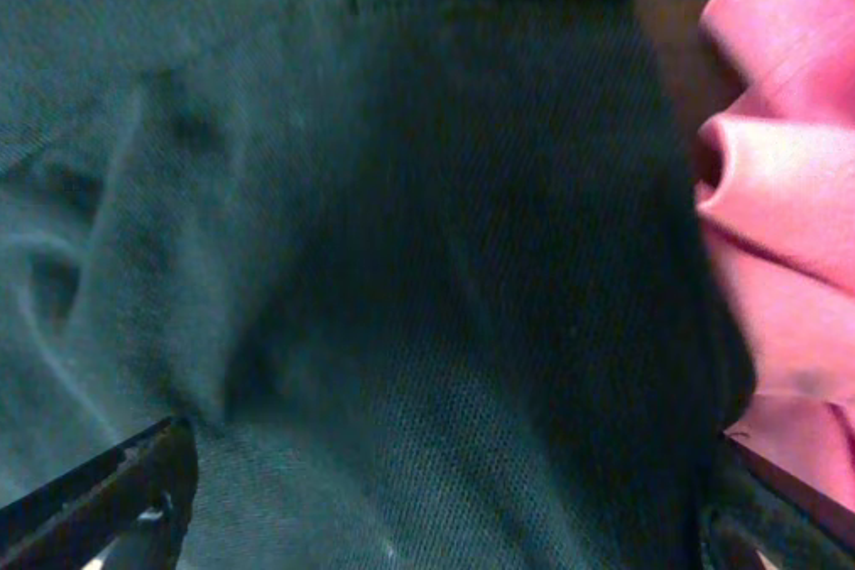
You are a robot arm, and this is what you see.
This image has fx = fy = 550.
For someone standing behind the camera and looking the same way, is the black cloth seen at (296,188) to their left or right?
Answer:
Left.
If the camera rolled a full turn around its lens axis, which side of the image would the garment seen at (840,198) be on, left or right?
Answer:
Right.
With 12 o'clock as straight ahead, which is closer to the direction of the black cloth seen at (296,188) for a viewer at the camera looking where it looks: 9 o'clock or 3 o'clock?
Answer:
9 o'clock.
